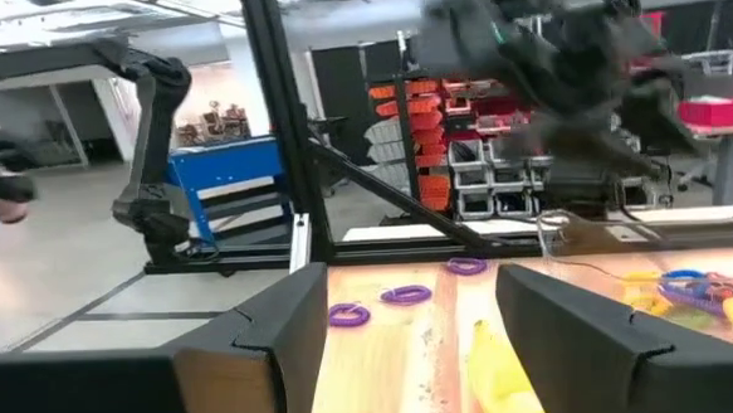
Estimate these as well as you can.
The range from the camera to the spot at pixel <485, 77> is 0.35 m.
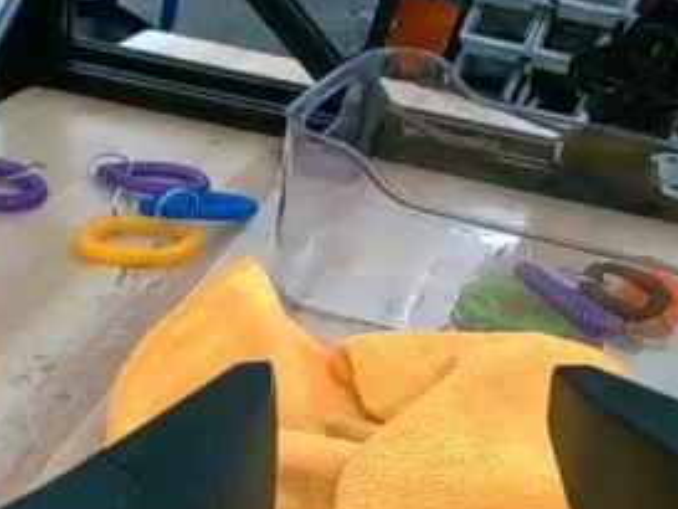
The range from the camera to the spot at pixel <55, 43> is 0.54 m.
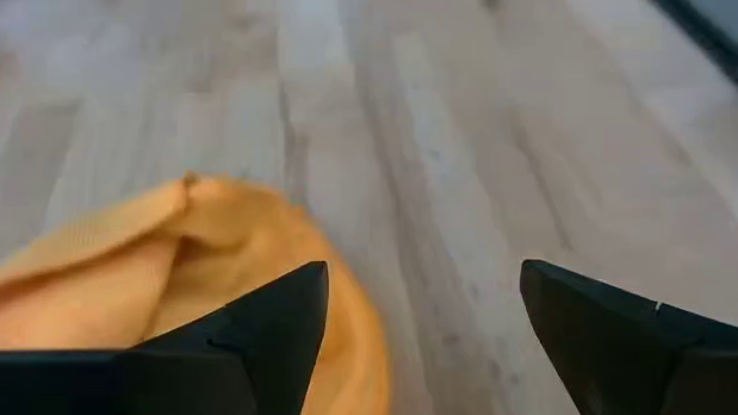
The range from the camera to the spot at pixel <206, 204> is 0.19 m.
